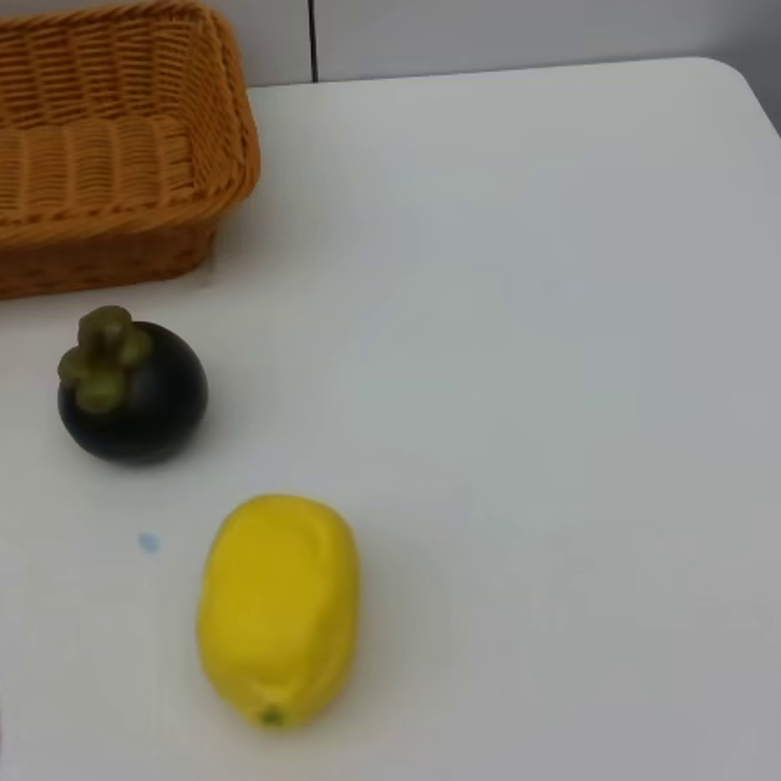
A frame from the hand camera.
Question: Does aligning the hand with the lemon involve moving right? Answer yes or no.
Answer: No.

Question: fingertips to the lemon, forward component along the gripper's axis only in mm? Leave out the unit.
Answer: 208

